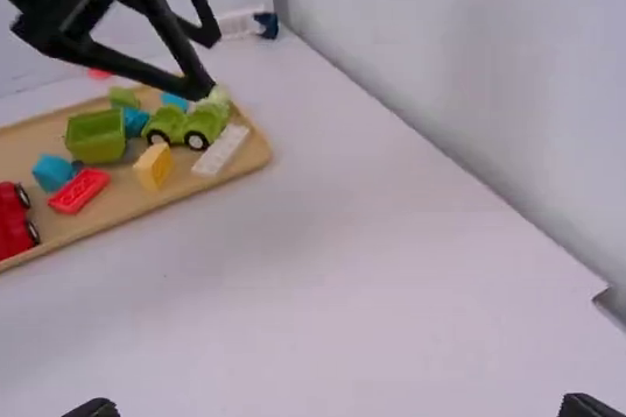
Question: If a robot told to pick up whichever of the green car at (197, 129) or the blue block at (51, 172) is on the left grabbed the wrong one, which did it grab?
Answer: The green car.

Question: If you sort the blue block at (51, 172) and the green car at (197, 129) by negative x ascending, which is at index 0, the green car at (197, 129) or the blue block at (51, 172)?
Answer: The green car.

